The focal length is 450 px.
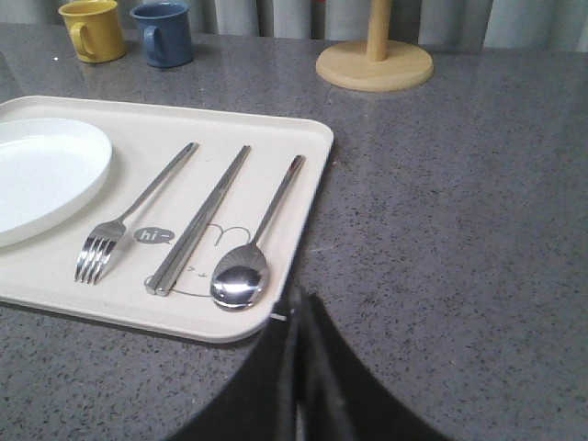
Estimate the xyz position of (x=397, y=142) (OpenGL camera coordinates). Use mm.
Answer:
(104, 65, -443)

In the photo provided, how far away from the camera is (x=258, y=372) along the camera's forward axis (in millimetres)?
79

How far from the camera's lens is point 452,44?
0.647 m

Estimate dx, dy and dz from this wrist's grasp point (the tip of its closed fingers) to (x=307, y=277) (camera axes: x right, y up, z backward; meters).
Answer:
(0.008, -0.014, -0.194)

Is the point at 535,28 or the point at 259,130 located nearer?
the point at 259,130

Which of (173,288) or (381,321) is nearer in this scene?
(381,321)

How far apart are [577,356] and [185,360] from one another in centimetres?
22.3

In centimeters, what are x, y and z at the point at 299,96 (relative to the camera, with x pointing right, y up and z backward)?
(0.9, 13.4, -53.2)

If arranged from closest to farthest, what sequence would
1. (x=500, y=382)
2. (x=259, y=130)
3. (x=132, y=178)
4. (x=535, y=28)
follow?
1. (x=500, y=382)
2. (x=132, y=178)
3. (x=259, y=130)
4. (x=535, y=28)

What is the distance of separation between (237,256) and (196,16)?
0.539 meters

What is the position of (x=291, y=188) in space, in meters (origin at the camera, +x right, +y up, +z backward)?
(0.000, 0.018, -0.388)

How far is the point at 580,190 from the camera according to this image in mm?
376

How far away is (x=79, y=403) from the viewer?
0.245 metres

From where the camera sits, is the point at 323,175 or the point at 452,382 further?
the point at 323,175

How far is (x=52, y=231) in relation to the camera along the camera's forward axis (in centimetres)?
35.1

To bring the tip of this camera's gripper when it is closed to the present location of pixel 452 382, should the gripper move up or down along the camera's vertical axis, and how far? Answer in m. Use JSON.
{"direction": "down", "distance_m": 0.062}

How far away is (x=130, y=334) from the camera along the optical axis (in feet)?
0.913

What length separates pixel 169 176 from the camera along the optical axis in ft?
1.329

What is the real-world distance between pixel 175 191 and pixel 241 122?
4.84 inches

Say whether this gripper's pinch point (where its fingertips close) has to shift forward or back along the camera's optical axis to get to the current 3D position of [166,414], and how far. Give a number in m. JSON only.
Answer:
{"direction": "forward", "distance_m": 0.122}

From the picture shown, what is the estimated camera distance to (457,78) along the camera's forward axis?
556 mm

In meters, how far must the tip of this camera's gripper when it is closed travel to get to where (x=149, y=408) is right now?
0.165

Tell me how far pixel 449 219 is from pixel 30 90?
513 millimetres

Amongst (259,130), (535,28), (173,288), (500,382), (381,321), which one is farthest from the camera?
(535,28)

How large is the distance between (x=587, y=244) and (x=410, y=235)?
12.3 centimetres

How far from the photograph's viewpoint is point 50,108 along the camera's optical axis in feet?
1.681

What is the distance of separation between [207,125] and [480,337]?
33.1cm
